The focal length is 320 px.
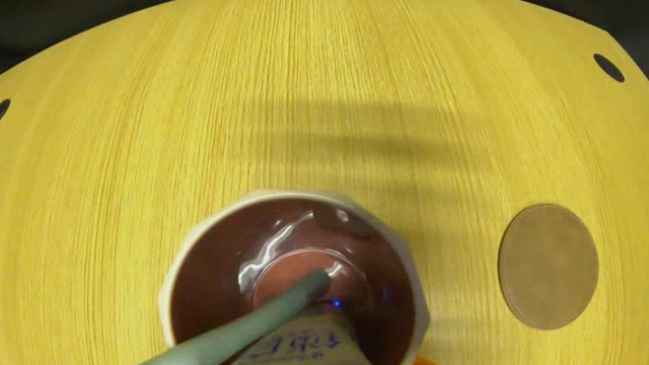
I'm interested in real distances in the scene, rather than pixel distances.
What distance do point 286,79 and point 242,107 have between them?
4.8cm

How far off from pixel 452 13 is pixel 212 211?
37.0cm

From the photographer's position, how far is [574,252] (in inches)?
7.30

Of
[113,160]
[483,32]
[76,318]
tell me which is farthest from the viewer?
[483,32]

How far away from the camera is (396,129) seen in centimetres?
23.3

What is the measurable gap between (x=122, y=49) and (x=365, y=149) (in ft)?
1.111

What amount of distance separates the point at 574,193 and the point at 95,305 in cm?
40.8

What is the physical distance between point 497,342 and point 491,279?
0.167 feet

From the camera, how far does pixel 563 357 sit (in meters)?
0.153

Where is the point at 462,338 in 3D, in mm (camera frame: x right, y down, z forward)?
(92, 112, 168)

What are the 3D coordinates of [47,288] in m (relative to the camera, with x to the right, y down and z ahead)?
(-0.248, 0.095, 0.184)

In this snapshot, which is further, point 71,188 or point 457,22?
point 457,22

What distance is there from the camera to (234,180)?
22.0 centimetres

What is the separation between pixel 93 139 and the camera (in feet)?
0.807

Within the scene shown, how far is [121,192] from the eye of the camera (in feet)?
0.719

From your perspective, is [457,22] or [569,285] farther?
[457,22]

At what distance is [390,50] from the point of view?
272mm

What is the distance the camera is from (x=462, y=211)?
203 millimetres

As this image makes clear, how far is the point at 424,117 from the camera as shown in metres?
0.236

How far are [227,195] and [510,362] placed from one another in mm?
244

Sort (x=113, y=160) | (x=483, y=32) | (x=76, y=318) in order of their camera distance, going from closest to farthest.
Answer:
(x=76, y=318), (x=113, y=160), (x=483, y=32)

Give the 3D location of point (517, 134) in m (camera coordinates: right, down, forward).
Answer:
(0.163, -0.052, 0.231)

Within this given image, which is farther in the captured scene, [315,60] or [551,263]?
[315,60]
